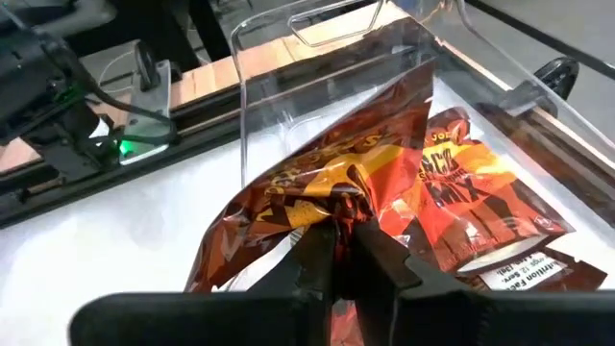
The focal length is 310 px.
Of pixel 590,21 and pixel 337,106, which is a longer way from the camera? Pixel 590,21.
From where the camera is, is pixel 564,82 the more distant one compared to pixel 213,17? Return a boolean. False
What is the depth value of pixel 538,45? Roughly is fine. 1638 mm.
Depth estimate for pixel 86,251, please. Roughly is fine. 283 mm.
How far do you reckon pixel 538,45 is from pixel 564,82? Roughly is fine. 1815 mm.
